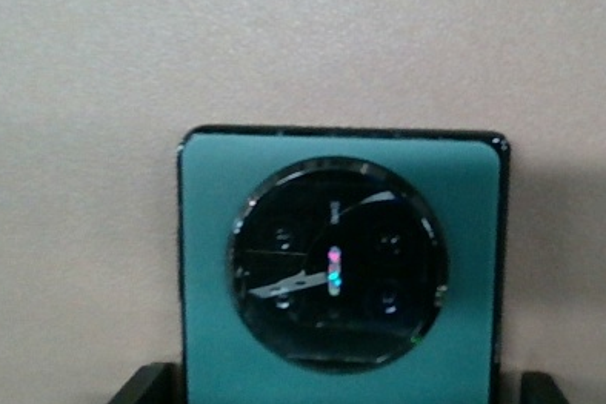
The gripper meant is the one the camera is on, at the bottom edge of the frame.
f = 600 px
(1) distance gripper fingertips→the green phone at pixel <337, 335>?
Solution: 4 centimetres
